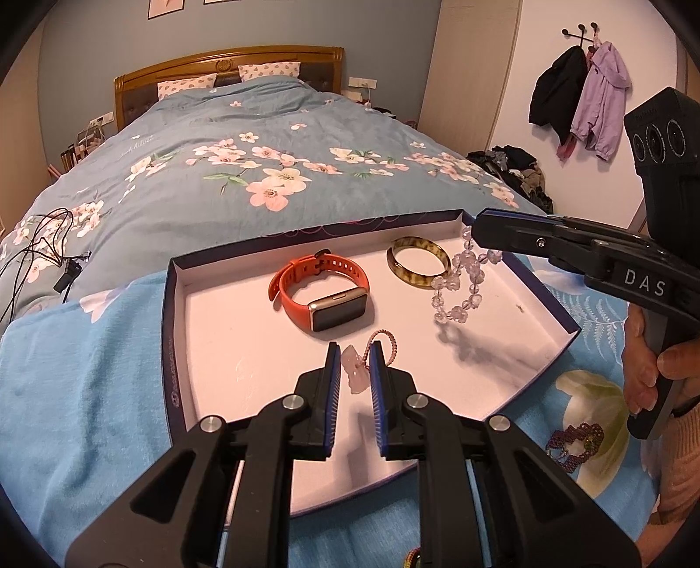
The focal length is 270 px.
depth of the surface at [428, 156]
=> 32.2 inches.
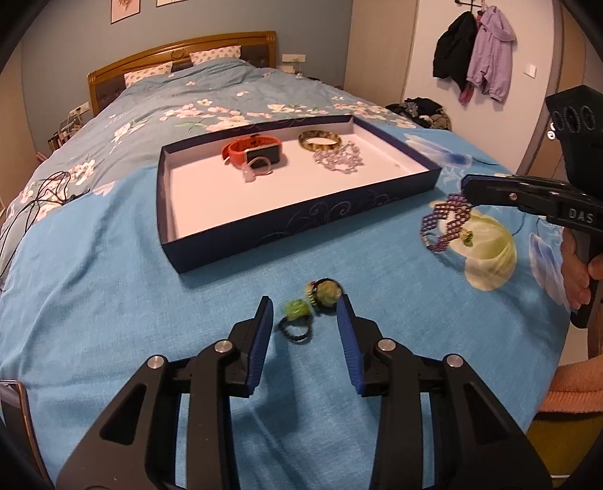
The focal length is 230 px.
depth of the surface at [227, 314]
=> 5.4 inches.
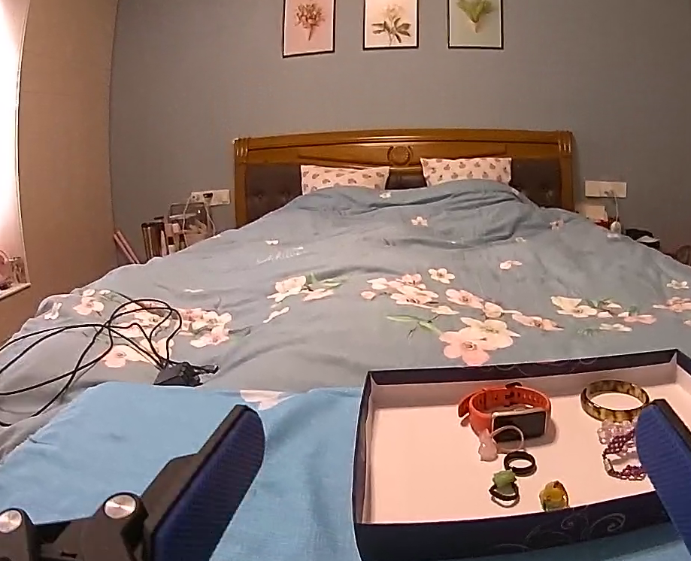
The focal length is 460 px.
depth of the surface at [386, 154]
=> 89.9 inches.
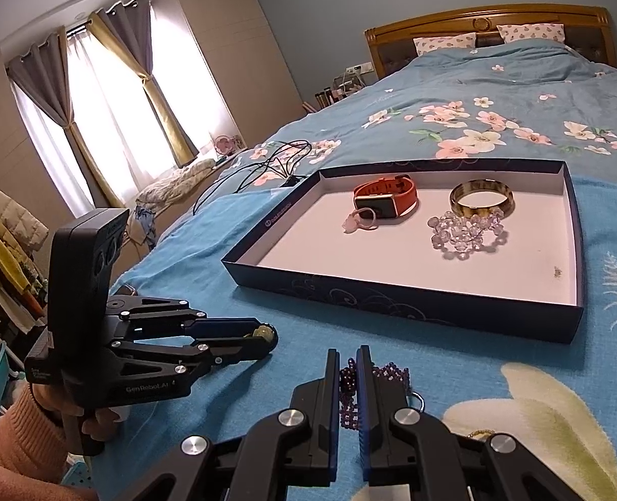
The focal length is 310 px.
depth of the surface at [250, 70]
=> 95.2 inches.
